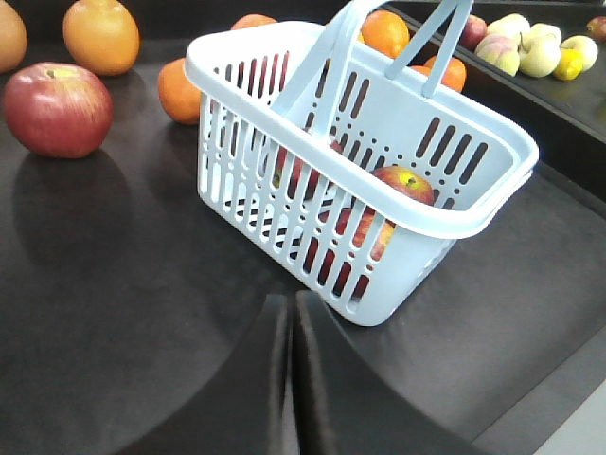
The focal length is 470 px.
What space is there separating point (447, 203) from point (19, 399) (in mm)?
388

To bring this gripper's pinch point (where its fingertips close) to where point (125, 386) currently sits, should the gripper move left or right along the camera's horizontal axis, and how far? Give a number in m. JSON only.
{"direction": "left", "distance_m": 0.114}

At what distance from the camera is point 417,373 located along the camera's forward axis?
0.372 m

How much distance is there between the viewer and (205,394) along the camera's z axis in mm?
73

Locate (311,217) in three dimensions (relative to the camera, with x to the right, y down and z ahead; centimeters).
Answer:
(1.2, 0.6, 34.9)

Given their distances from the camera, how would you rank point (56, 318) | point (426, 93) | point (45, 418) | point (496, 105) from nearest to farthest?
point (45, 418), point (56, 318), point (426, 93), point (496, 105)

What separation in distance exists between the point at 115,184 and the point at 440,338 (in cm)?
33.4

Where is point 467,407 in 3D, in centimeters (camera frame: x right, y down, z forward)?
(13.1, 15.1, 36.0)

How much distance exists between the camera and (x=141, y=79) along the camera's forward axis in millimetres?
623

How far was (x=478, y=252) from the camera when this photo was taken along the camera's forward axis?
1.666ft

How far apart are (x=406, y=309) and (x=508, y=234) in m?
0.204

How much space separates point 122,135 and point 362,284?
1.057 feet

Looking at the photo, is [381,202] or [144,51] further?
[144,51]

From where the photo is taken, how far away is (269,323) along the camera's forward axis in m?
0.097

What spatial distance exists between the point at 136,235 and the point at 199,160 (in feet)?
0.283

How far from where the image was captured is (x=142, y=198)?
0.447 meters

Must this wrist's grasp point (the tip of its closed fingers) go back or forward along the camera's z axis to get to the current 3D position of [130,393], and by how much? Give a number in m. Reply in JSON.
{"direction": "forward", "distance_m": 0.187}

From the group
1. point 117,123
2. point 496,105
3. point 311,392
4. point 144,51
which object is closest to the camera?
point 311,392

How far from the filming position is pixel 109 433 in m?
0.286

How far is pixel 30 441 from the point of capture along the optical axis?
0.273 metres

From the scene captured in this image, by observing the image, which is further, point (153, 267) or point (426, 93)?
point (426, 93)

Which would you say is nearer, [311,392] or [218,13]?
[311,392]

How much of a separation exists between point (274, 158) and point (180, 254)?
129 mm

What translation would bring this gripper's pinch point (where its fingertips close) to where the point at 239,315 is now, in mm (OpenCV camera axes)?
(-46, 55, 252)

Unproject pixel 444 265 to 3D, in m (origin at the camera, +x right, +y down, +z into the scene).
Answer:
(0.152, 0.058, 0.479)

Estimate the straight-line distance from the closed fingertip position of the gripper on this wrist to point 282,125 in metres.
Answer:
0.212

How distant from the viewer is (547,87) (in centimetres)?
98.7
